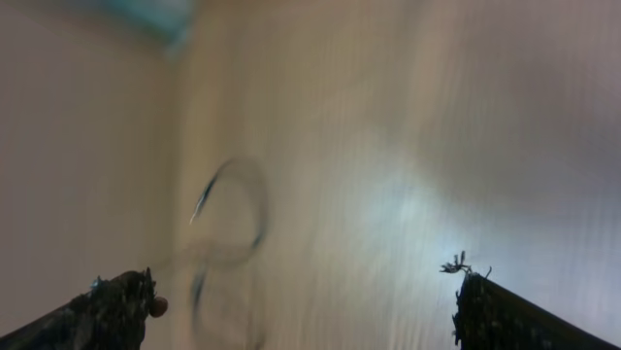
- In this picture, how far from the camera is the point at 448,63? Use a full sentence.
- Judging by eye, the point at 448,63 is 347 millimetres from the camera.
- What is the distance between the camera and the point at 562,121? Use a full sentence.
- Seen from the camera, the point at 562,121 lies at a depth of 303 millimetres.
- Hey, which is nearer the camera, the point at 49,331 or the point at 288,223? Use a full sentence.
- In the comparison between the point at 49,331 and the point at 288,223, the closer to the camera is the point at 49,331.
- The point at 560,40 — depth? Use a full sentence.
- Seen from the camera, the point at 560,40 lies at a depth of 303 millimetres.
- Find the distance between the point at 316,273 and the point at 288,223. Use a full sentence.
- The straight-line distance between the point at 316,273 and the point at 288,223 is 77 millimetres.
- From where this photo was taken, how far away is the point at 316,273? Use a full sentence.
- The point at 316,273 appears at a camera distance of 416 millimetres.
- Tell me the distance from the camera to the point at 122,74. Use a full sentence.
- The range from the camera to the point at 122,74 is 466 millimetres.
